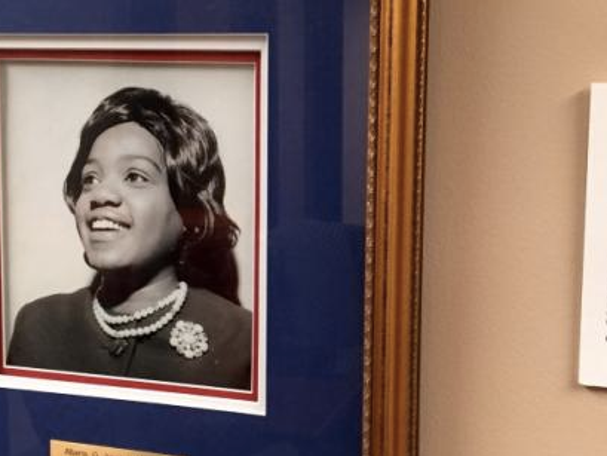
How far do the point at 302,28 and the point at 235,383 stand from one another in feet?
0.65

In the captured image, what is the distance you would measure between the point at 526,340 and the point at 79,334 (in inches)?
10.2

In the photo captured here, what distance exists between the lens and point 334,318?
48cm

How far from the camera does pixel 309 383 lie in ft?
1.60

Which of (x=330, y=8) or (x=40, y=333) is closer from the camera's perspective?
(x=330, y=8)

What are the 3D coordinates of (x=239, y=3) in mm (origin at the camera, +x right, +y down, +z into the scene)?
(-34, -119, 476)

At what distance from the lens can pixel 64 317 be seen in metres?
0.54

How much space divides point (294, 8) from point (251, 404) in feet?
0.72

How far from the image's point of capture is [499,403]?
480 mm

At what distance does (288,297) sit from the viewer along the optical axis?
1.59 feet

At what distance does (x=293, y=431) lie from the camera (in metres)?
0.49

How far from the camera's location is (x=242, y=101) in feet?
1.59

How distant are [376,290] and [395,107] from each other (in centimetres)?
9

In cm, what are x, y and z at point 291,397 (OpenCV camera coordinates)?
(-1, 9, 49)

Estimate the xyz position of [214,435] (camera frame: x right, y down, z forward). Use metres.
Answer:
(-0.05, 0.12, 0.51)

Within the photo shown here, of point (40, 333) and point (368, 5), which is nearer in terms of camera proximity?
point (368, 5)

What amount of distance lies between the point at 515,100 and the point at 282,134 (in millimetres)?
124

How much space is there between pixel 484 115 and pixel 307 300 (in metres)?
0.14

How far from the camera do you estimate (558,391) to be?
47 centimetres

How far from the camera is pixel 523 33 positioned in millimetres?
458
